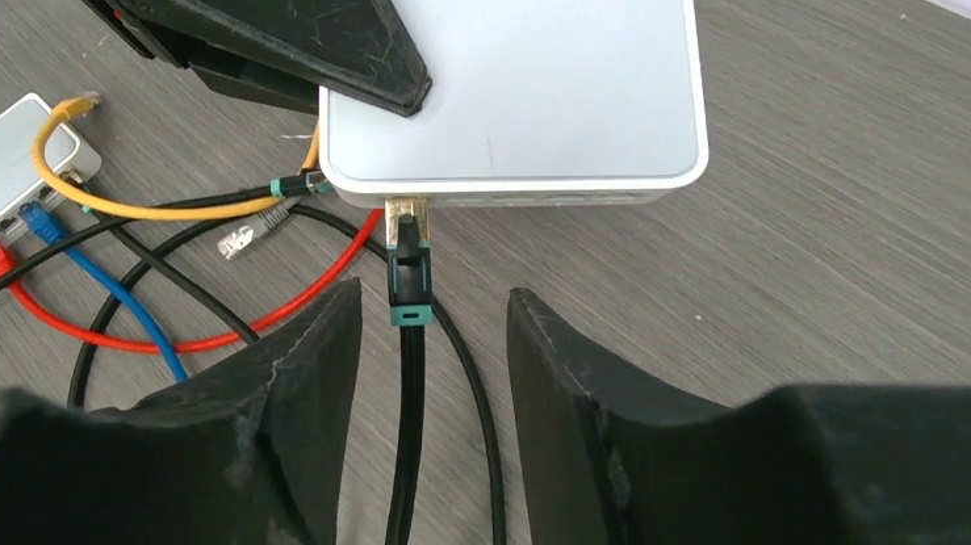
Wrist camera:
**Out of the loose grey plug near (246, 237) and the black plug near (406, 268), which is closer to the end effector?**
the black plug

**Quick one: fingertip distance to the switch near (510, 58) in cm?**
6.8cm

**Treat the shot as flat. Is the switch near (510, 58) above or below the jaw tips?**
above

